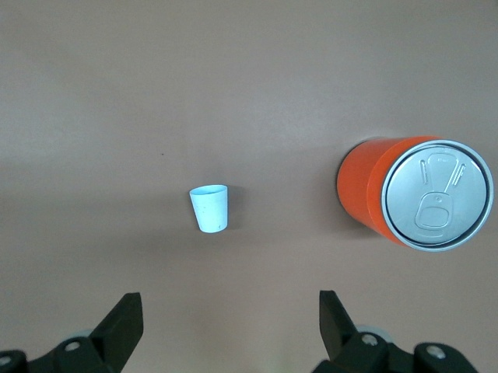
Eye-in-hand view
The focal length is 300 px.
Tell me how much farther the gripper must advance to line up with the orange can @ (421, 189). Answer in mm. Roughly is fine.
272 mm more.

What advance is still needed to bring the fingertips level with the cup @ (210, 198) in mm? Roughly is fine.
Looks like 413 mm.

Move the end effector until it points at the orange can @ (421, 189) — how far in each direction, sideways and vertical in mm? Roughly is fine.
260 mm to the right and 25 mm up, roughly.

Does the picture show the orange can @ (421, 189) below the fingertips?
No.

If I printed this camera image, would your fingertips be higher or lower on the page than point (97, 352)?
The fingertips are higher in the camera image.

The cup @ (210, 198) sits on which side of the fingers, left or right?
I'd say left.

